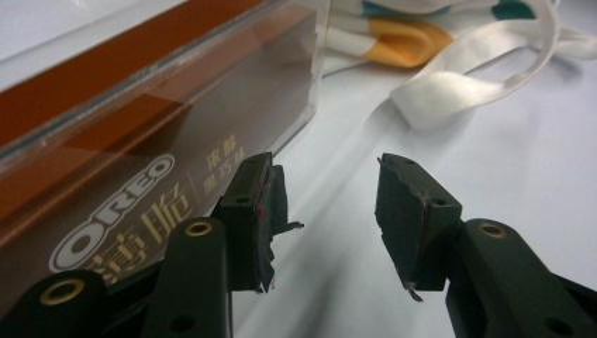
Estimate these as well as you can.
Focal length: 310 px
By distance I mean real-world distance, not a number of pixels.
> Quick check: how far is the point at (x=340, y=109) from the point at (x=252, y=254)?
13.1 centimetres.
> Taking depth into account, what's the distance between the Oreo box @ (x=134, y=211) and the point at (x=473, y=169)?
16.0 centimetres.
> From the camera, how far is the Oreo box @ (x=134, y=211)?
9.3 centimetres.
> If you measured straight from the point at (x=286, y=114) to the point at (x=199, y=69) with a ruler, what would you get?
6.3 centimetres.
